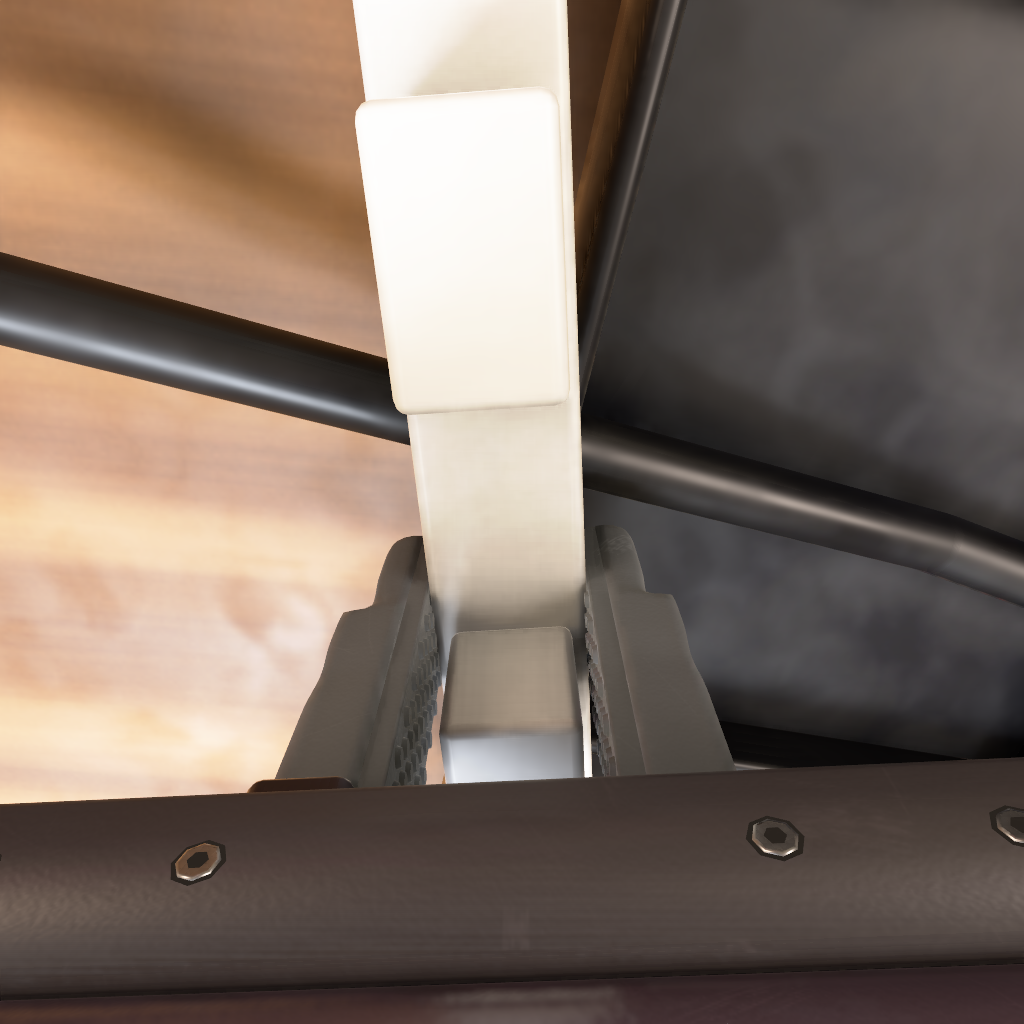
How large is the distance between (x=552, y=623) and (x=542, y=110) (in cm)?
8.6

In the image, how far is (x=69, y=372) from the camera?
0.581ft

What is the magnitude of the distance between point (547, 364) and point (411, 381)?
1.6 cm

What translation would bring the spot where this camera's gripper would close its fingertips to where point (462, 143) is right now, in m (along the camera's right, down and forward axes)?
(-0.005, -0.052, -0.081)

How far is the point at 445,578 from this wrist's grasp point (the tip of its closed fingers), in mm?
30

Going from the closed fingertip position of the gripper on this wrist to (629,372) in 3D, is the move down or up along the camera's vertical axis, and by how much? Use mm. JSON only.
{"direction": "up", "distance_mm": 44}

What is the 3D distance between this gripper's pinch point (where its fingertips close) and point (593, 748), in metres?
0.062

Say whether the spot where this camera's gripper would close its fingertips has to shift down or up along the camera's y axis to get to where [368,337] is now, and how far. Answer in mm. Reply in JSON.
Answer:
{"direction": "up", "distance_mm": 52}

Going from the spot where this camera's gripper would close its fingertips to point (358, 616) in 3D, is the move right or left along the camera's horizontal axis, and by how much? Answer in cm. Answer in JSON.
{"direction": "left", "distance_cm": 2.6}

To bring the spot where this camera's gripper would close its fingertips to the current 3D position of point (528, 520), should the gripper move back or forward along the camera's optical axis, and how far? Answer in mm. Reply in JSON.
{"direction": "back", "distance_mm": 32}

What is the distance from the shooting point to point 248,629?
0.208m

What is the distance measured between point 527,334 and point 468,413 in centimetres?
3.4

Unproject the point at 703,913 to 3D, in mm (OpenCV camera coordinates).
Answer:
(15, 31, 60)

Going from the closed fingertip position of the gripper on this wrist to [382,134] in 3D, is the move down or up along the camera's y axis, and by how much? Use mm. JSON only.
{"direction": "up", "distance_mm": 53}

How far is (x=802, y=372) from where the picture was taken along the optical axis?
17.5cm

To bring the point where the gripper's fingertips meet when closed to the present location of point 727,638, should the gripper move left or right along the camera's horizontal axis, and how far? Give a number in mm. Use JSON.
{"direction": "right", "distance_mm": 57}

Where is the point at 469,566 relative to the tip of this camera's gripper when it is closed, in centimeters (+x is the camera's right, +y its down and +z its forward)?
(-0.7, -0.3, -2.8)

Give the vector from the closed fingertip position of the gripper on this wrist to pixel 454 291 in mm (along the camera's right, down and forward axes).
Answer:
(-7, -38, -74)

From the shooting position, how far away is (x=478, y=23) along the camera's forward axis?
10.1 cm

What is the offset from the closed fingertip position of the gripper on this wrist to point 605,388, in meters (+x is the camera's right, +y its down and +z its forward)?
(0.021, -0.041, 0.012)
